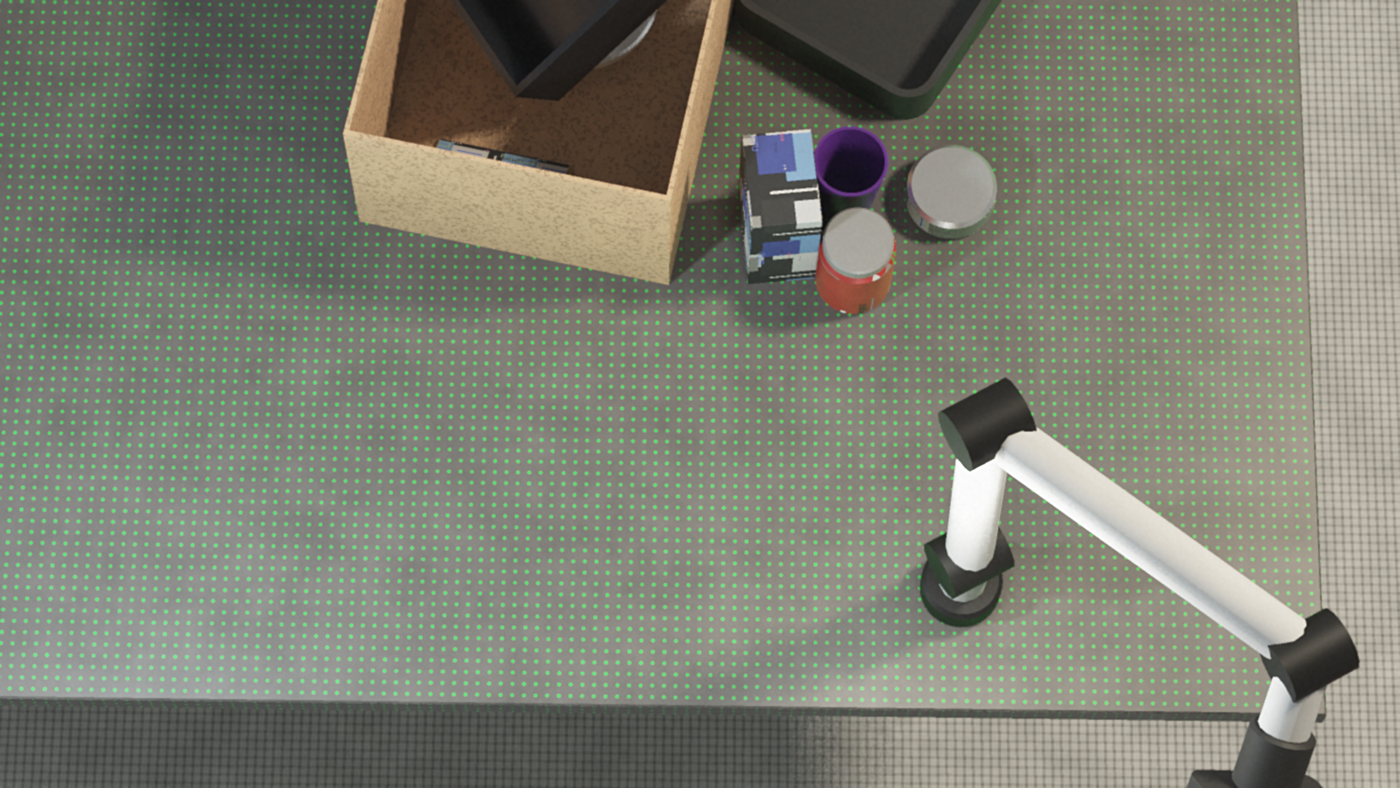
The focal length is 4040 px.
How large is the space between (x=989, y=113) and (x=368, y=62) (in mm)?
619

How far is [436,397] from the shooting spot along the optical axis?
377.1 cm

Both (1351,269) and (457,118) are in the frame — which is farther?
(1351,269)

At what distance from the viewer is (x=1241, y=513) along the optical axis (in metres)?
3.746

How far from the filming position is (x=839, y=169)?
12.543ft

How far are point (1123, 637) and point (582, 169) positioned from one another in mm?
679

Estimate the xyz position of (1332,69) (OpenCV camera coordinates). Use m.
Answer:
(0.769, -0.394, 4.905)

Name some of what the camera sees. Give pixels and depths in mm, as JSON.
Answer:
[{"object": "can", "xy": [950, 191], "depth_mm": 3805}, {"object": "cup", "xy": [849, 169], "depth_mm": 3825}]

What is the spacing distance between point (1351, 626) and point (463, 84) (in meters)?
1.397

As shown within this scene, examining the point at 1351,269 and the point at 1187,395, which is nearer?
the point at 1187,395

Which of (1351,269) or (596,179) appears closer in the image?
(596,179)

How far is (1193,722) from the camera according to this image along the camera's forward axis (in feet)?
15.239

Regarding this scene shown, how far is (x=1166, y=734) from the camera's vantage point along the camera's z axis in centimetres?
464.0

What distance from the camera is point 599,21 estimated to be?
369.0 centimetres

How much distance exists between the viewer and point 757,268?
12.372ft

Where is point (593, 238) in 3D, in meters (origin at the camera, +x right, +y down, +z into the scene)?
(-0.099, -0.144, 3.734)

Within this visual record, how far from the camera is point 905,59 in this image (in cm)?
388.2

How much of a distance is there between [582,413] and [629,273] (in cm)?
14.3
